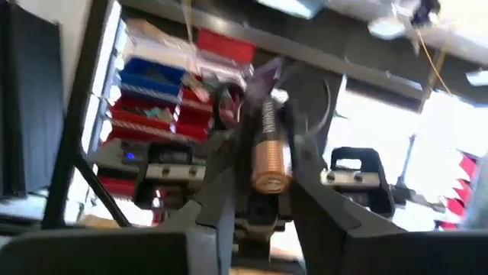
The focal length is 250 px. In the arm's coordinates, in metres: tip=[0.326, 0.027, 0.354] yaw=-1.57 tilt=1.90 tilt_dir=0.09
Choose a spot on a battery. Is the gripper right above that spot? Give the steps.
Battery: at (271, 161)
Where the gripper would land: (268, 179)
Error right in the image ≈ -0.002 m
Error up in the image ≈ -0.012 m, ignoring height (the point only appears above the landing spot because of the viewpoint)
Image right, in the arm's axes = (cos(yaw), sin(yaw)) = (cos(-1.57), sin(-1.57)) = (0.001, -1.000)
Image up, in the arm's axes = (-sin(yaw), cos(yaw)) = (1.000, 0.001)
Move = error right * image right + error up * image up = -0.002 * (0.001, -1.000) + (-0.012) * (1.000, 0.001) = (-0.012, 0.002) m
New position = tip + move = (0.326, 0.027) + (-0.012, 0.002) = (0.314, 0.029) m
Distance to move = sqrt((-0.012)^2 + 0.002^2) = 0.012 m
Lined up (within 0.02 m)? 0.012 < 0.02, so yes
